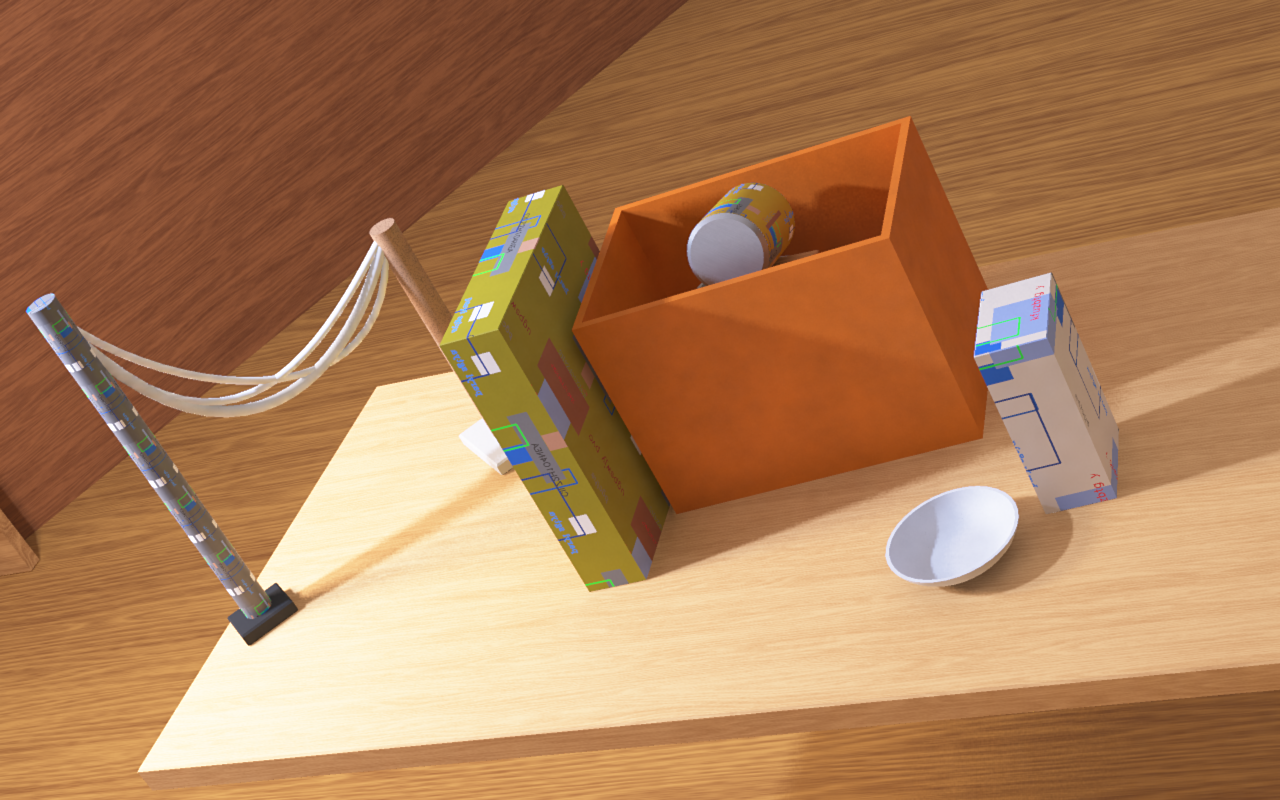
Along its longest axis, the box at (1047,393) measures 0.6 feet.
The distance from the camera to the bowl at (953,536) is 6.1 feet.
